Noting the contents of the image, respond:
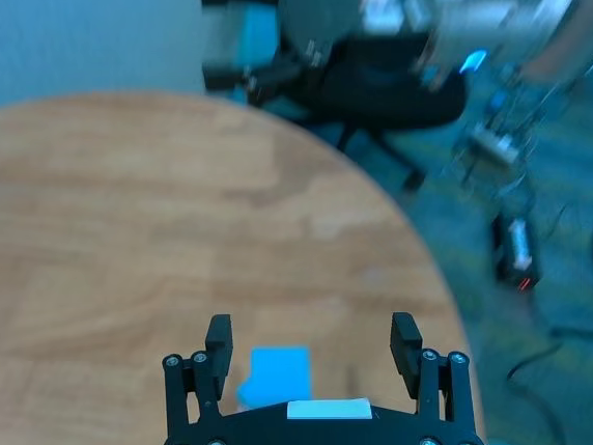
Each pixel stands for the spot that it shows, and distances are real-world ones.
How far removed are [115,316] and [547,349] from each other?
1173mm

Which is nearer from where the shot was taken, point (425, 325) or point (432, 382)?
point (432, 382)

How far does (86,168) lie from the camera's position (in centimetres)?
38.8

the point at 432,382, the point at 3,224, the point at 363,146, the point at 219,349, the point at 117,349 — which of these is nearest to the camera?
the point at 432,382

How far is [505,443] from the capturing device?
0.95 metres

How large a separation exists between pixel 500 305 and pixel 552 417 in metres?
0.29

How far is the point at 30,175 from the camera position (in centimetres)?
37.6

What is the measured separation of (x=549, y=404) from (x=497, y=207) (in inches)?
24.66

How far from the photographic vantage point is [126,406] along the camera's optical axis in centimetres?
27.0

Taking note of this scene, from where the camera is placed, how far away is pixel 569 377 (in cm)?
106.5

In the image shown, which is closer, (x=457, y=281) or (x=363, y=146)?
(x=457, y=281)

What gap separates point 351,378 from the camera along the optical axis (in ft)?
0.97

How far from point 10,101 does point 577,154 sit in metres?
1.86

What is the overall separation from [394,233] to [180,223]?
194mm

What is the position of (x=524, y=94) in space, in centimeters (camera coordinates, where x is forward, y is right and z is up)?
(180.7, 101.0, 56.7)

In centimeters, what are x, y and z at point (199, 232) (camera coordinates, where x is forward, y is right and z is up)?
(35.7, -8.5, -0.9)

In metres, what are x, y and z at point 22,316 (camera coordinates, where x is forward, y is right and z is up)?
(0.298, -0.205, -0.071)

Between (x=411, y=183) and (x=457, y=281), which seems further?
(x=411, y=183)

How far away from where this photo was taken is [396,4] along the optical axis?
270 millimetres

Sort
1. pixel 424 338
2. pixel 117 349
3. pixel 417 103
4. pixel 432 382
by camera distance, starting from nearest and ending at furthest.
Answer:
pixel 432 382 < pixel 117 349 < pixel 424 338 < pixel 417 103

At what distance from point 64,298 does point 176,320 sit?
3.53 inches

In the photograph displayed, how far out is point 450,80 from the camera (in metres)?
1.08

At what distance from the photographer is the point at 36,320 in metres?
0.30
